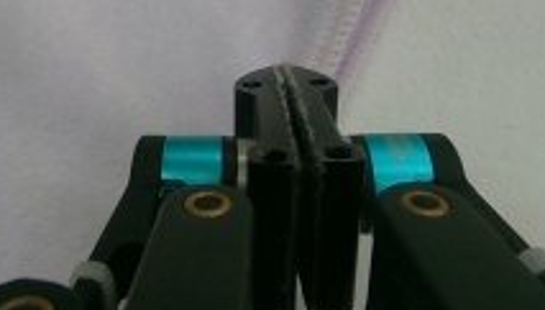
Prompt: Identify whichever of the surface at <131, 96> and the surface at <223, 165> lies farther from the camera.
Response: the surface at <131, 96>

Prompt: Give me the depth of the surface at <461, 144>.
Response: around 131mm

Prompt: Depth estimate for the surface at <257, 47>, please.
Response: around 141mm

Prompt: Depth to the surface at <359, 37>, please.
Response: around 144mm

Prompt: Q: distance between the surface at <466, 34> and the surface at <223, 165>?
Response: around 90mm

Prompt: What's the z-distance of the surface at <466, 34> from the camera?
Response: around 145mm

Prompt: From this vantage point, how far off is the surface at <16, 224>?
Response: around 119mm

